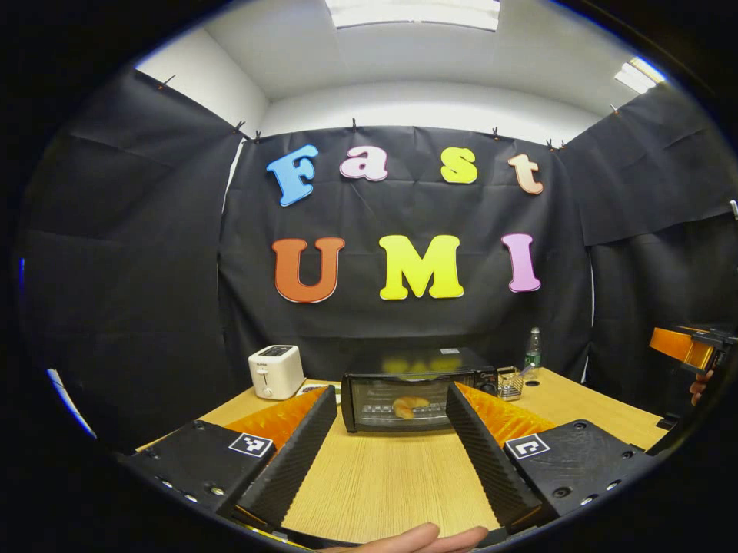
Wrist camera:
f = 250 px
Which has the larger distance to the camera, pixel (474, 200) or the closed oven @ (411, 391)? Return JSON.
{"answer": "pixel (474, 200)"}
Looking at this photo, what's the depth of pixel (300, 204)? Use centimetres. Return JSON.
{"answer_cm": 106.0}
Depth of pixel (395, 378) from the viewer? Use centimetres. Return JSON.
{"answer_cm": 45.2}
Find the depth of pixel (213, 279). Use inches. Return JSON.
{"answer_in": 36.0}
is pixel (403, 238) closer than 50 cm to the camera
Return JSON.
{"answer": false}
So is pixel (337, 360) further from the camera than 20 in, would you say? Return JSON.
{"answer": true}
